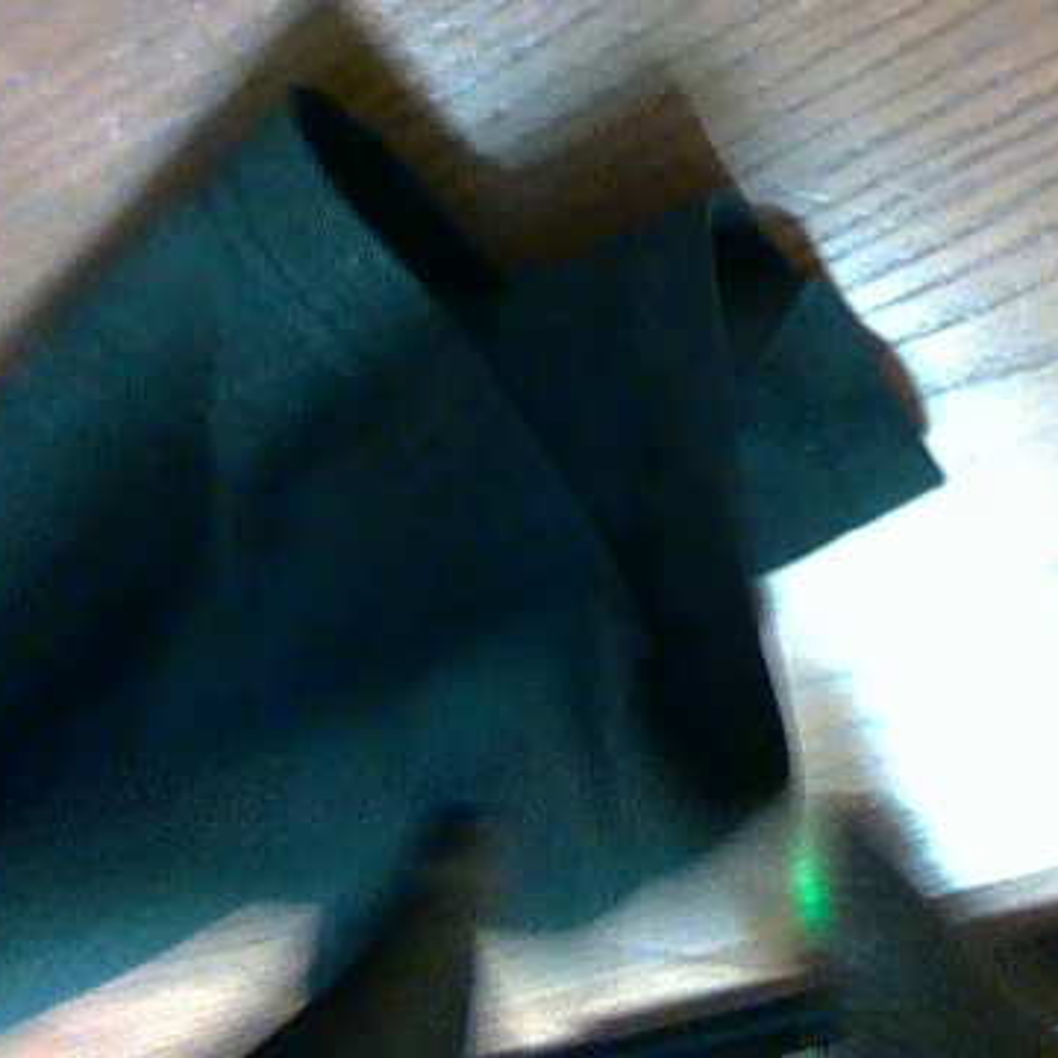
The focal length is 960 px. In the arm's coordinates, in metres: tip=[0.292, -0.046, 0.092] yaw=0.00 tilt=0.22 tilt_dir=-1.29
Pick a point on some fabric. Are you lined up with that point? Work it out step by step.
Fabric: pixel (295, 592)
Where the gripper would land: (626, 407)
Error right in the image: about -0.069 m
Error up in the image: about -0.043 m
Image right, in the arm's axes = (cos(yaw), sin(yaw)) = (cos(0.00), sin(0.00)) = (1.000, 0.000)
Image up, in the arm's axes = (-sin(yaw), cos(yaw)) = (0.000, 1.000)
Move = error right * image right + error up * image up = -0.069 * (1.000, 0.000) + (-0.043) * (0.000, 1.000) = (-0.069, -0.043) m
Target = tip + move = (0.292, -0.046) + (-0.069, -0.043) = (0.223, -0.089) m
Distance to move = sqrt((-0.069)^2 + (-0.043)^2) = 0.081 m
Lined up (within 0.02 m)? 0.081 >= 0.02, so no
